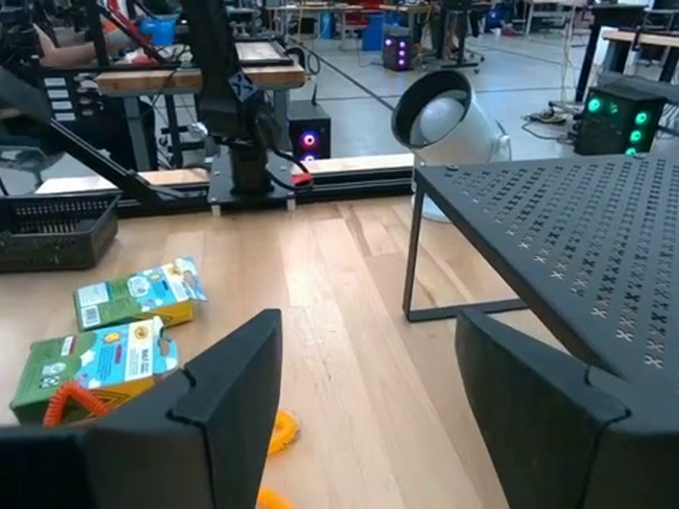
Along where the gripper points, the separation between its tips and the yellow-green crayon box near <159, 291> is 30.3 cm.
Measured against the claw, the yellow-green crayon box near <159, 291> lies left.
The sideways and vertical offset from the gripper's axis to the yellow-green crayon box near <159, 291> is 17.7 cm left and 13.5 cm down.
